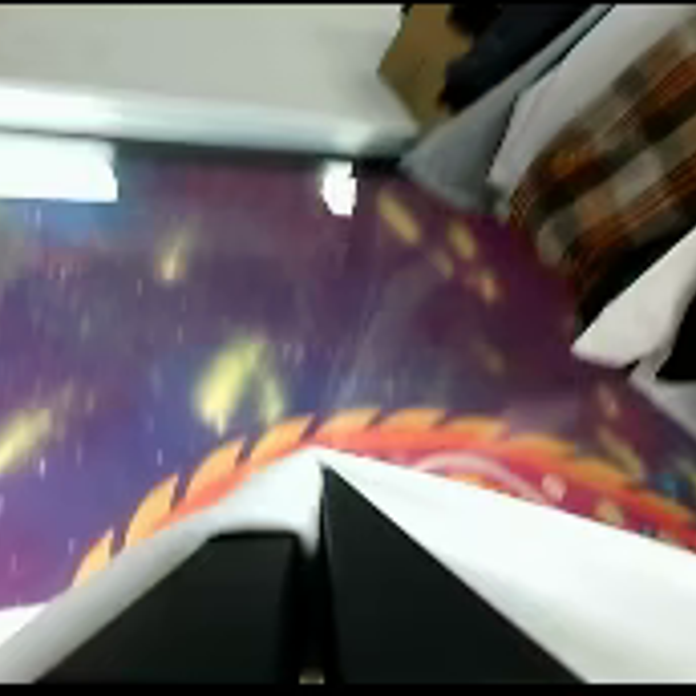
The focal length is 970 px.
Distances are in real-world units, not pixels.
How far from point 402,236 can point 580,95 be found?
9.69 inches

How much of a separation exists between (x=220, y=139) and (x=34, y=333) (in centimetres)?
37.5

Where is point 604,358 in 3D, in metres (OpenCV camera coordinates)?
(0.275, 0.011, 1.062)

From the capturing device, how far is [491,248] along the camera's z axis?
45.20 inches

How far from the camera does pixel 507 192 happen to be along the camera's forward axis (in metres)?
1.188

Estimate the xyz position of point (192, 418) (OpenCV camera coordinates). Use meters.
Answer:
(-0.125, 0.057, 0.777)

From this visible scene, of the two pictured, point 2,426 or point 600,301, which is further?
point 600,301

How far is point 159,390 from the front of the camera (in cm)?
78.3

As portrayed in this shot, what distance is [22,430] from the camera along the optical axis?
697 millimetres

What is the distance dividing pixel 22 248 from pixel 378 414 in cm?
34.4

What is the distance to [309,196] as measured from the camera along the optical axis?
106.0cm

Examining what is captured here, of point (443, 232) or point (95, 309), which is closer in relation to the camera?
point (95, 309)

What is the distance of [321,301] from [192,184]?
18.3 cm

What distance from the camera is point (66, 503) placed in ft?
2.214

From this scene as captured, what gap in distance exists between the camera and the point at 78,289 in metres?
0.817

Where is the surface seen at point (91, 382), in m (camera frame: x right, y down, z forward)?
(-0.202, 0.027, 0.756)

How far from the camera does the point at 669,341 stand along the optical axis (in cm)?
105.6

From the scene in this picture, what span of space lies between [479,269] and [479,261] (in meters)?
0.016

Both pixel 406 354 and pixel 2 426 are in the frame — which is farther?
pixel 406 354

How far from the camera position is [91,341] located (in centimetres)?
78.4

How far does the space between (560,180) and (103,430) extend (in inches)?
24.01
